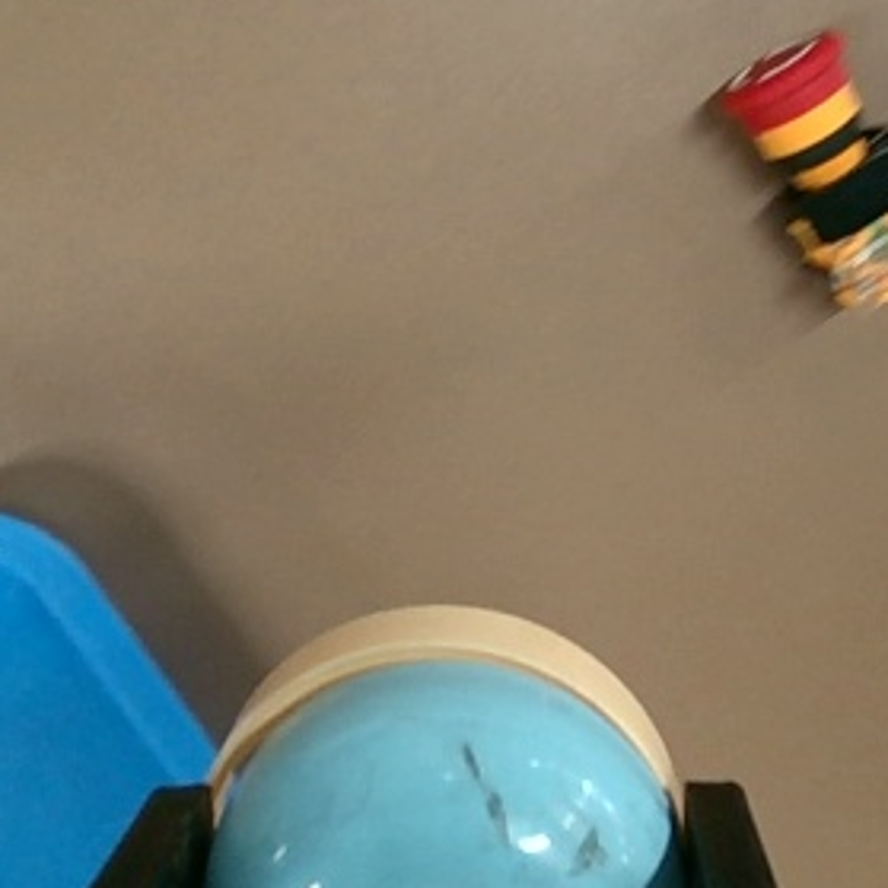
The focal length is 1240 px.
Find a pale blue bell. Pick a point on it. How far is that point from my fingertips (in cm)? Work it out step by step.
Where the fingertips would meet: pixel (443, 839), depth ≈ 16.4 cm
Pale blue bell: pixel (434, 880), depth ≈ 12.8 cm
Forward = object depth - fingertip depth = 12.8 - 16.4 = -3.6 cm
Right of the fingertips ≈ 0.1 cm
Down from the fingertips ≈ -0.9 cm
Total distance = √(forward² + right² + down²) = √((-3.6)² + 0.1² + (-0.9)²) = 3.7 cm
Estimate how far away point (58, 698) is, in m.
0.379
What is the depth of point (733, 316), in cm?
38.8
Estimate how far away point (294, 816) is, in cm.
13.4
